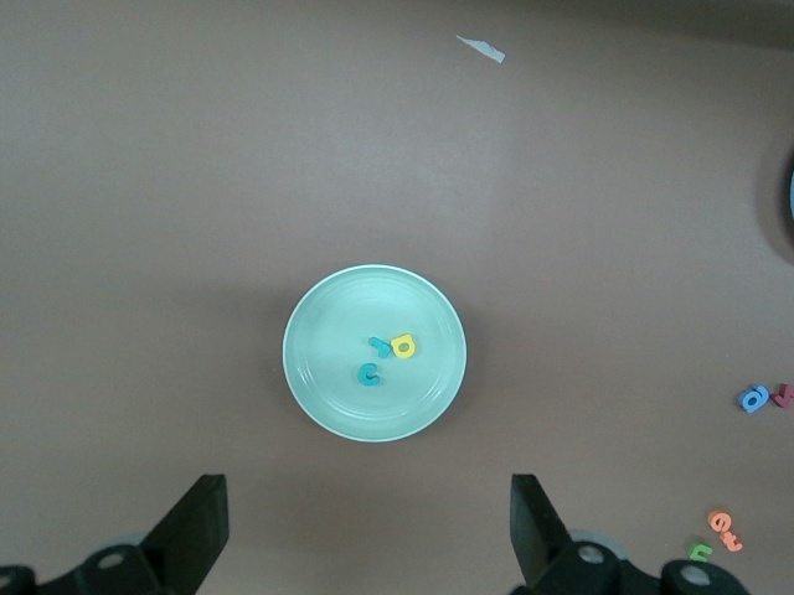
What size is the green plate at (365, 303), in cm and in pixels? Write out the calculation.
Physical size ≈ 19.7 cm
Edges: (283, 353), (465, 353)
Size in pixels = 465 - 283 = 182 px
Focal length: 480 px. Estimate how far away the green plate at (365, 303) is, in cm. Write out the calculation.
Distance = focal length × physical size / size in pixels = 480 × 19.7 / 182 = 52.0 cm
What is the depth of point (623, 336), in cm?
55.2
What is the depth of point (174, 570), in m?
0.116
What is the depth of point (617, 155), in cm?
52.0
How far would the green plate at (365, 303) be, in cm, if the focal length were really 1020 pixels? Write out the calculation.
Distance = focal length × physical size / size in pixels = 1020 × 19.7 / 182 = 110.4 cm
